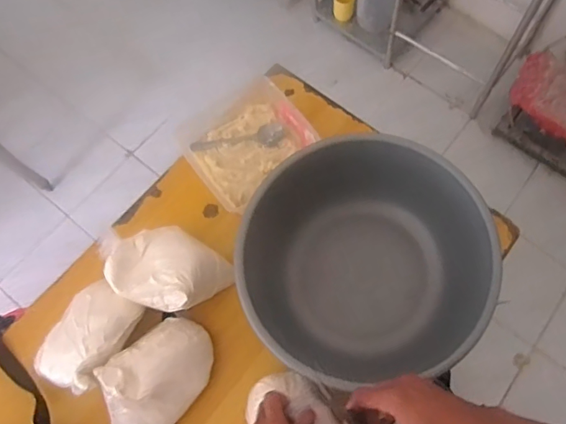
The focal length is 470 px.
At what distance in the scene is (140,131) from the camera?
5.957 feet

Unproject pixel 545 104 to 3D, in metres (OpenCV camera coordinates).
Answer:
(0.842, -0.345, 1.394)

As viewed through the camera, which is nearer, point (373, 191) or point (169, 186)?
point (373, 191)

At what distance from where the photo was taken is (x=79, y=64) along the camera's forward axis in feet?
6.57

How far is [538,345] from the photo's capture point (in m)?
1.43

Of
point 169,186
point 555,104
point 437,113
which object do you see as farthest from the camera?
point 437,113

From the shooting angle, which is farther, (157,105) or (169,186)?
(157,105)

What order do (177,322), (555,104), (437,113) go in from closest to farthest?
(177,322) → (555,104) → (437,113)

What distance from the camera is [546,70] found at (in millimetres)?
1383

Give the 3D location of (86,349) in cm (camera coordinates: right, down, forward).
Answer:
(-27.7, 19.8, 72.1)

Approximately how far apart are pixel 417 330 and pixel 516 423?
34.6cm

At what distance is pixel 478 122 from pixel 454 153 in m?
0.14

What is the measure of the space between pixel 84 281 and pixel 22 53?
154.6 centimetres

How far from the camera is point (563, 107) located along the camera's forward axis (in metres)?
1.35

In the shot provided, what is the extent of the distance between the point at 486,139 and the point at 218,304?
1.26 metres

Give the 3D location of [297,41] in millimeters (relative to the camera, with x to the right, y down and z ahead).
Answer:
(66, -681, 1850)

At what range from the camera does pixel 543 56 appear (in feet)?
4.54

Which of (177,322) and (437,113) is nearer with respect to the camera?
(177,322)

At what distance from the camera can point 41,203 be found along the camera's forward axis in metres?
1.76

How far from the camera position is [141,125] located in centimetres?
182.8

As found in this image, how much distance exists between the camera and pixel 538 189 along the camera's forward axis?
5.131ft

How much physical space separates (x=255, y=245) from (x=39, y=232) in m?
1.23

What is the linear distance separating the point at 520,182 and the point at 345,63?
79.7 centimetres
